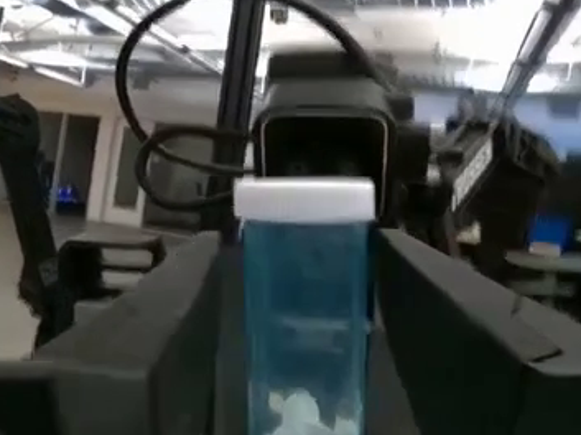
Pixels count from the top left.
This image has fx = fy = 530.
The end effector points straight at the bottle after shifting 0.0 cm to the right and 0.5 cm down.
